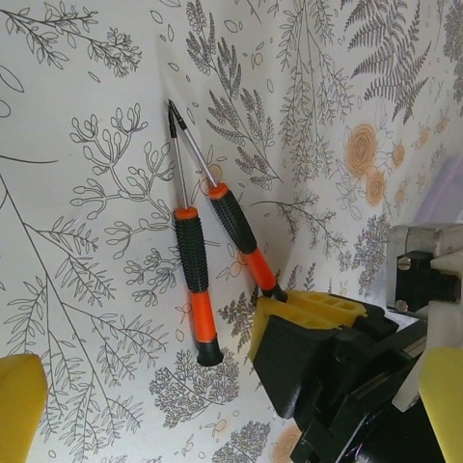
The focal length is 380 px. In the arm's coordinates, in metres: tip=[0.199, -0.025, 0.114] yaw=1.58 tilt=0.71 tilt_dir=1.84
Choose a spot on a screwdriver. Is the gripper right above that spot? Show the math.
Screwdriver: at (188, 229)
Spot straight below the gripper: (85, 261)
Error right in the image ~ 0.050 m
Error up in the image ~ 0.008 m
Image right, in the arm's axes = (cos(yaw), sin(yaw)) = (cos(1.58), sin(1.58)) = (-0.009, 1.000)
Image up, in the arm's axes = (-sin(yaw), cos(yaw)) = (-1.000, -0.009)
Move = error right * image right + error up * image up = 0.050 * (-0.009, 1.000) + 0.008 * (-1.000, -0.009) = (-0.008, 0.050) m
Goal = tip + move = (0.199, -0.025) + (-0.008, 0.050) = (0.191, 0.025) m
Distance to move = sqrt((-0.008)**2 + 0.050**2) = 0.051 m
Lined up (within 0.02 m)? 0.051 >= 0.02, so no
